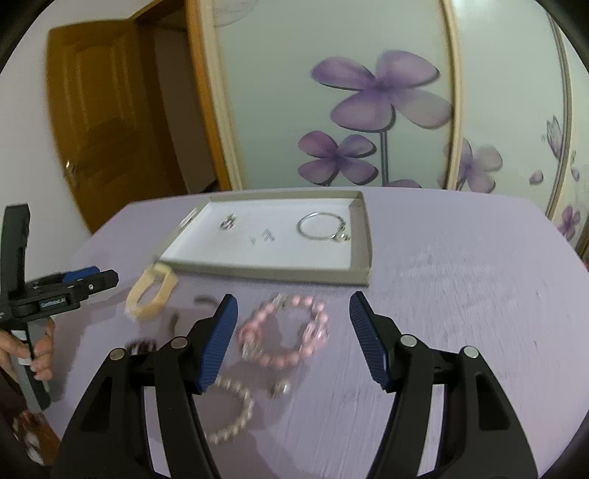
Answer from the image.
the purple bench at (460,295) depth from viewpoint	8 inches
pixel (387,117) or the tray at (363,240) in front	the tray at (363,240)
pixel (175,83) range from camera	62 inches
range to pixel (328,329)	8 inches
